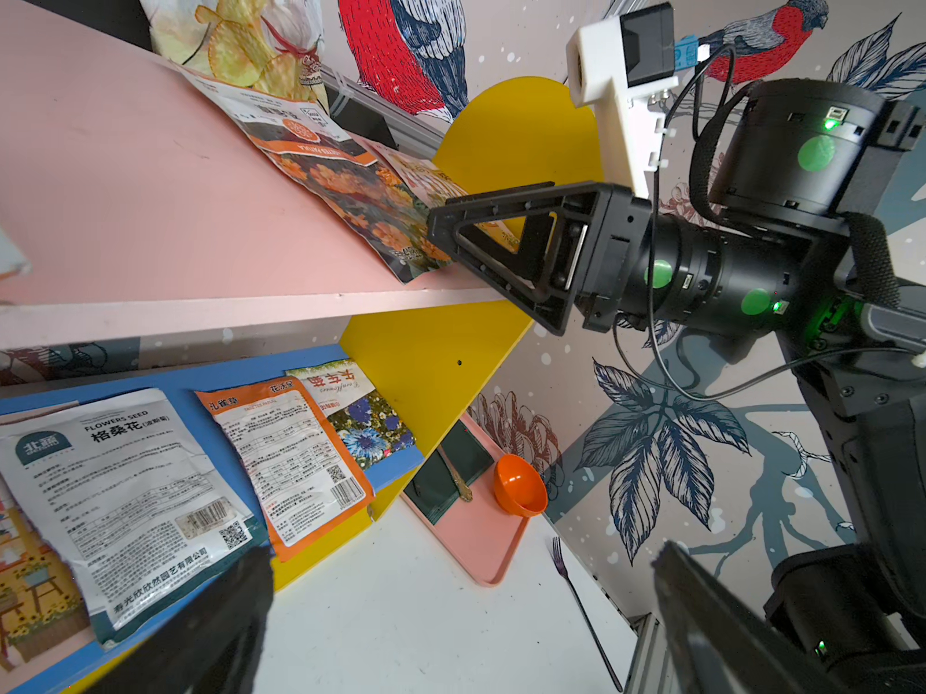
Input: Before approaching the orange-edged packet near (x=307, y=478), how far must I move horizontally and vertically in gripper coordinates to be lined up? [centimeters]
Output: left by 15.4 cm, down by 20.0 cm
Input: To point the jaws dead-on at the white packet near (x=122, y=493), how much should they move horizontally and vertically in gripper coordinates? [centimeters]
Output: left by 24.7 cm, down by 13.2 cm
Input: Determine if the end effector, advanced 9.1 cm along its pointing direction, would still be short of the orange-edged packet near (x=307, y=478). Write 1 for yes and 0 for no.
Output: 1
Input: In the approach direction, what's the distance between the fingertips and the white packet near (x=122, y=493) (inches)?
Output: 5.6 in
